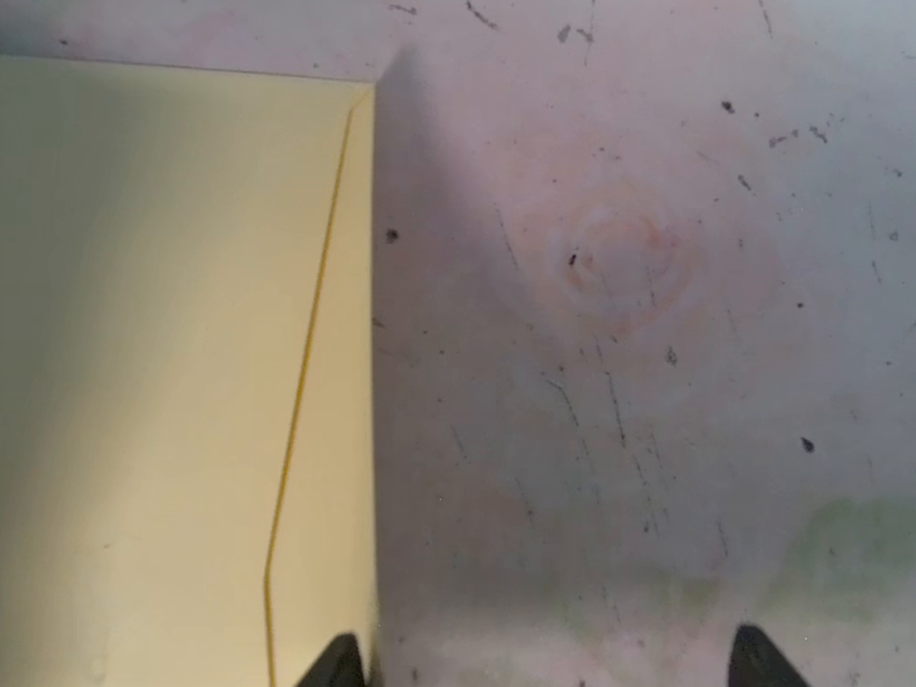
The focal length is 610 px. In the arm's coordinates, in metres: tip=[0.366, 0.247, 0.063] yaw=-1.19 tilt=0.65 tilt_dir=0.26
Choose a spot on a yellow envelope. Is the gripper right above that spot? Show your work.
Yellow envelope: at (98, 387)
Where the gripper would land: (513, 586)
Error right in the image: about -0.093 m
Error up in the image: about 0.042 m
Image right, in the arm's axes = (cos(yaw), sin(yaw)) = (cos(-1.19), sin(-1.19)) = (0.372, -0.928)
Image up, in the arm's axes = (-sin(yaw), cos(yaw)) = (0.928, 0.372)
Move = error right * image right + error up * image up = -0.093 * (0.372, -0.928) + 0.042 * (0.928, 0.372) = (0.004, 0.102) m
Target = tip + move = (0.366, 0.247) + (0.004, 0.102) = (0.370, 0.349) m
Distance to move = sqrt(0.004^2 + 0.102^2) = 0.102 m
Lined up (within 0.02 m)? 0.102 >= 0.02, so no
